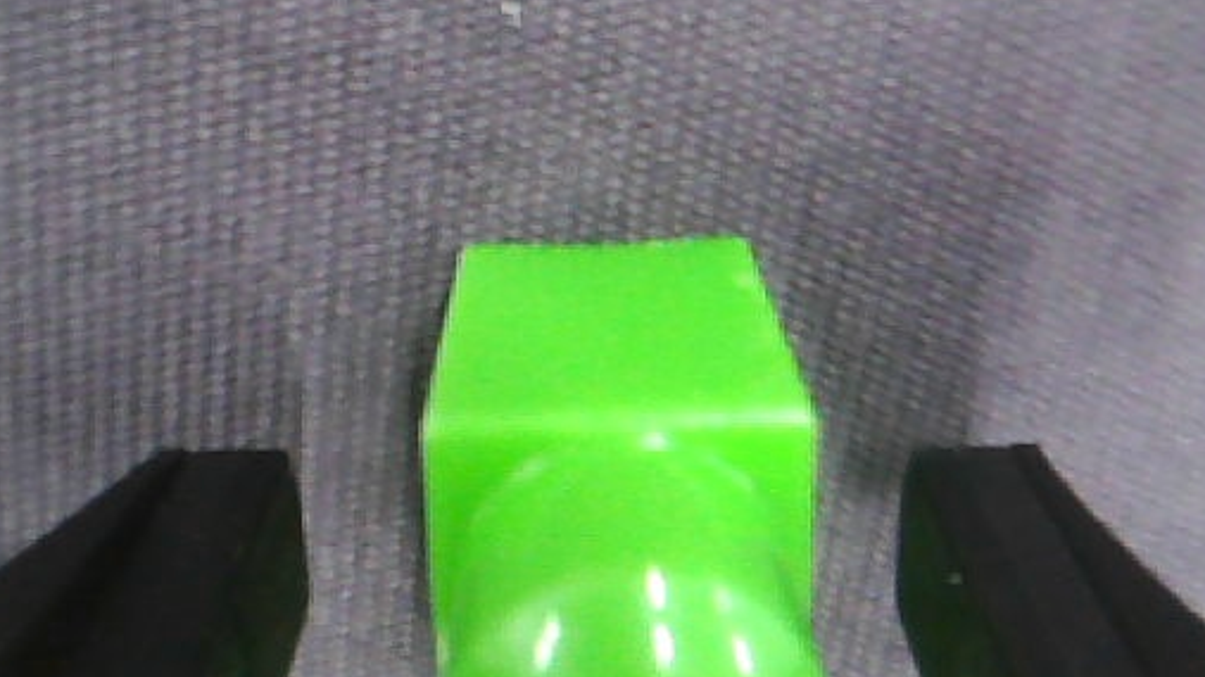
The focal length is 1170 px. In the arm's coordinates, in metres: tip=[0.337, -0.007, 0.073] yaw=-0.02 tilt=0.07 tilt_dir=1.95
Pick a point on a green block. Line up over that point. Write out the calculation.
Green block: pixel (607, 350)
Where the gripper would land: (588, 445)
Offset right in the image ~ 0.001 m
Offset up in the image ~ 0.022 m
Image right, in the arm's axes = (cos(yaw), sin(yaw)) = (cos(-0.02), sin(-0.02)) = (1.000, -0.020)
Image up, in the arm's axes = (-sin(yaw), cos(yaw)) = (0.020, 1.000)
Move = offset right * image right + offset up * image up = 0.001 * (1.000, -0.020) + 0.022 * (0.020, 1.000) = (0.001, 0.022) m
Goal = tip + move = (0.337, -0.007) + (0.001, 0.022) = (0.338, 0.015) m
Distance to move = sqrt(0.001**2 + 0.022**2) = 0.022 m
Lined up before the move (within 0.02 m)? 0.022 >= 0.02, so no
